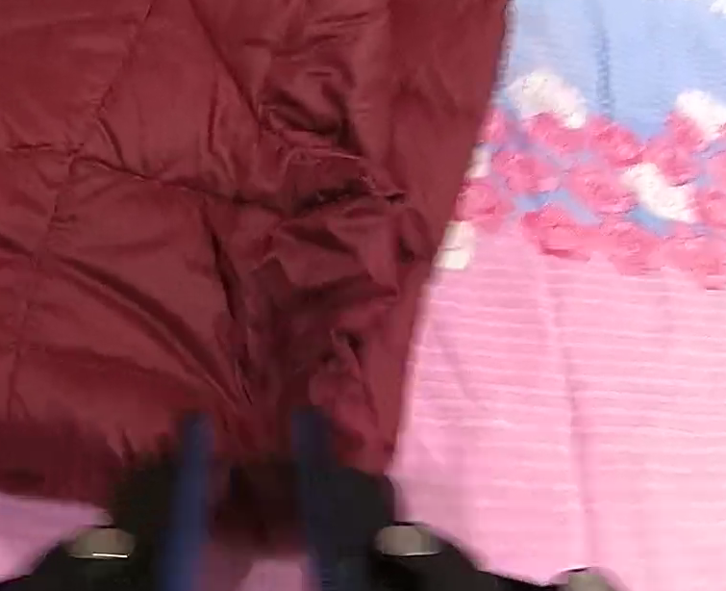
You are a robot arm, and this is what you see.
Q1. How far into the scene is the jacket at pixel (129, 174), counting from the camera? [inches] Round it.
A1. around 6in

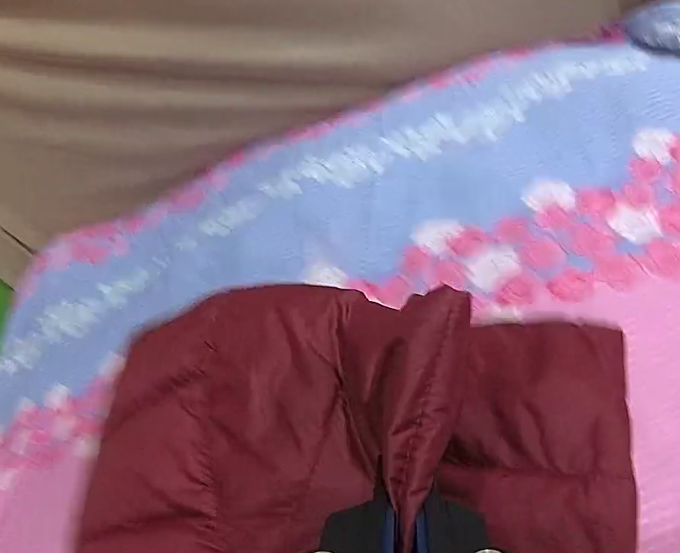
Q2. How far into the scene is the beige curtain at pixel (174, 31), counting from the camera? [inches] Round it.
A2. around 19in

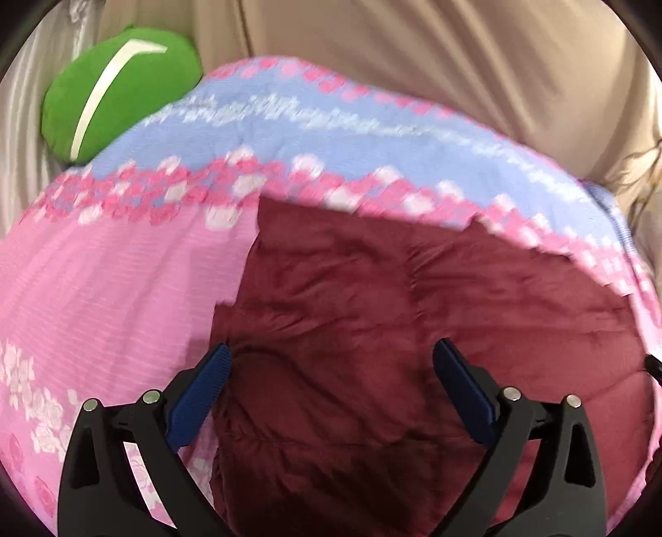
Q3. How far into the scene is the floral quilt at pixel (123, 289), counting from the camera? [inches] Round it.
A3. around 6in

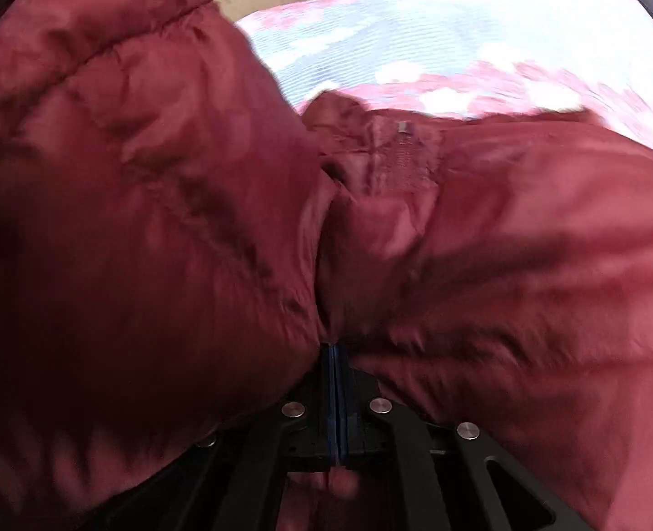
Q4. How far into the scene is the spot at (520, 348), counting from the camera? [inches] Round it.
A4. around 3in

